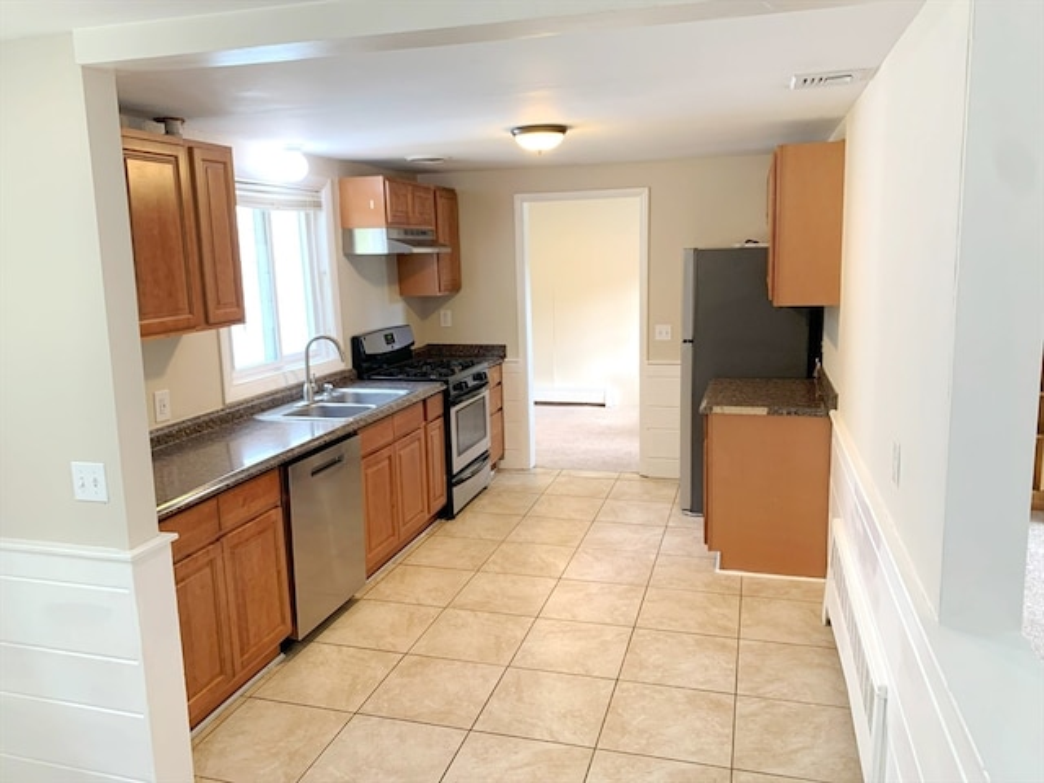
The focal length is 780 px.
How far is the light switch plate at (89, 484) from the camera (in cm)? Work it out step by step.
Opposite edges: (89, 461), (89, 502)
Physical span ≈ 11.2 cm
Span in pixels = 502 - 461 = 41 px
Depth = focal length * physical span / span in pixels = 780 * 11.2 / 41 = 213.1 cm
